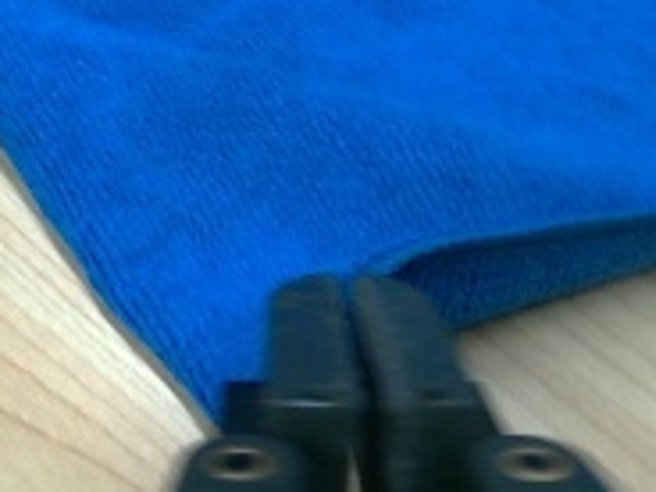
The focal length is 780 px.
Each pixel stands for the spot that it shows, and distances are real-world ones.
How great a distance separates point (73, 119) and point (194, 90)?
27mm

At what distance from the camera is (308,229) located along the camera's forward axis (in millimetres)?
145

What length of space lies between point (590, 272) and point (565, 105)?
0.147 ft

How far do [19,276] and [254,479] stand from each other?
0.334 ft

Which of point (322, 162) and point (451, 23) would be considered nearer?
point (322, 162)

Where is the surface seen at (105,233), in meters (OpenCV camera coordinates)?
(-0.044, -0.002, 0.149)

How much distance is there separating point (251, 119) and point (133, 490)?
0.260 ft

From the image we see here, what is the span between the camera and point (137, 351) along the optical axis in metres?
0.139

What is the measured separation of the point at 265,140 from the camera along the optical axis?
0.531 feet

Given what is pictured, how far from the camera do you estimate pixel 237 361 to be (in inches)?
4.92

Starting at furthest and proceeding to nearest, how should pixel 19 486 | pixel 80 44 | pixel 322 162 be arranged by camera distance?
pixel 80 44, pixel 322 162, pixel 19 486

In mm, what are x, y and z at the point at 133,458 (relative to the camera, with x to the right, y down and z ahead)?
(-34, 37, 132)

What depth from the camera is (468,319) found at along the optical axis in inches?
5.18

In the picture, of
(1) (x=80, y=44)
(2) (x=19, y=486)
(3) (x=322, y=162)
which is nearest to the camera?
(2) (x=19, y=486)

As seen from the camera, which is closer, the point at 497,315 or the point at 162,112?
the point at 497,315

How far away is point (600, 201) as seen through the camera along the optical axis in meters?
0.144

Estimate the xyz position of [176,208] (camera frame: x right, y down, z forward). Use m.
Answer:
(-0.030, -0.007, 0.151)

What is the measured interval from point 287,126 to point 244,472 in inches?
4.07

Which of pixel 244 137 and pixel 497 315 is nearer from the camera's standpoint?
pixel 497 315

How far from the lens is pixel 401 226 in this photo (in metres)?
0.143

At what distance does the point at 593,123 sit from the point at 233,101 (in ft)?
0.245

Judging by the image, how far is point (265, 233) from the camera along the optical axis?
145 mm

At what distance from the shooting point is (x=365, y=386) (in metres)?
0.087
